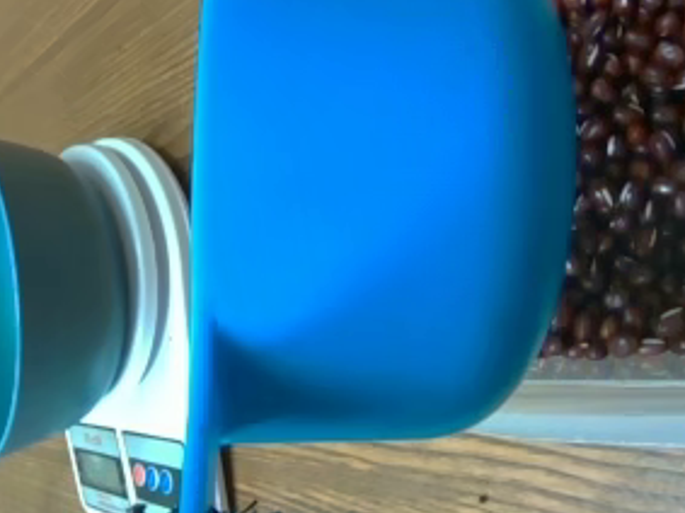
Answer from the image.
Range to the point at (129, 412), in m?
about 0.410 m
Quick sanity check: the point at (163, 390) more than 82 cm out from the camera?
nope
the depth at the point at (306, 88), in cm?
about 9.1 cm
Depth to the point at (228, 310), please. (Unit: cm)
about 8.8 cm
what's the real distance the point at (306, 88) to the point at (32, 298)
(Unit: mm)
about 256 mm
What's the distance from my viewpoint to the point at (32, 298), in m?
about 0.311 m
